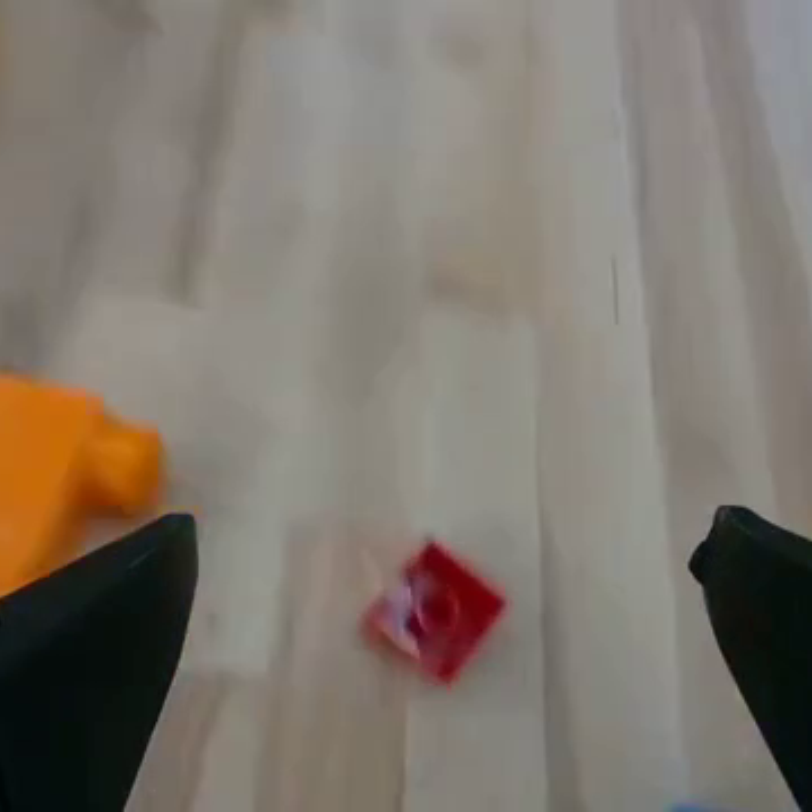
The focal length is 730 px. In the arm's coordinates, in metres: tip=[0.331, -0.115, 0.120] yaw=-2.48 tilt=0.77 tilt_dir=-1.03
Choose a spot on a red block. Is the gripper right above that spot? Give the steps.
Red block: at (438, 607)
Going straight down, the gripper lands at: (364, 641)
Gap right in the picture ≈ 0.022 m
Gap up in the picture ≈ 0.008 m
Picture right, in the arm's axes = (cos(yaw), sin(yaw)) = (cos(-2.48), sin(-2.48)) = (-0.789, -0.614)
Picture up, in the arm's axes = (-sin(yaw), cos(yaw)) = (0.614, -0.789)
Move = gap right × picture right + gap up × picture up = 0.022 × (-0.789, -0.614) + 0.008 × (0.614, -0.789) = (-0.012, -0.020) m
Target = tip + move = (0.331, -0.115) + (-0.012, -0.020) = (0.319, -0.135) m
Length of the move = √((-0.012)² + (-0.020)²) = 0.023 m
Lined up (within 0.02 m)? 0.023 ≥ 0.02, so no
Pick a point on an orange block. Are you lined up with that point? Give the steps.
Orange block: at (3, 519)
Going straight down, the gripper lands at: (364, 641)
Gap right in the picture ≈ -0.105 m
Gap up in the picture ≈ 0.028 m
Picture right, in the arm's axes = (cos(yaw), sin(yaw)) = (cos(-2.48), sin(-2.48)) = (-0.789, -0.614)
Picture up, in the arm's axes = (-sin(yaw), cos(yaw)) = (0.614, -0.789)
Move = gap right × picture right + gap up × picture up = -0.105 × (-0.789, -0.614) + 0.028 × (0.614, -0.789) = (0.100, 0.042) m
Target = tip + move = (0.331, -0.115) + (0.100, 0.042) = (0.431, -0.073) m
Length of the move = √(0.100² + 0.042²) = 0.108 m
Lined up (within 0.02 m)? 0.108 ≥ 0.02, so no
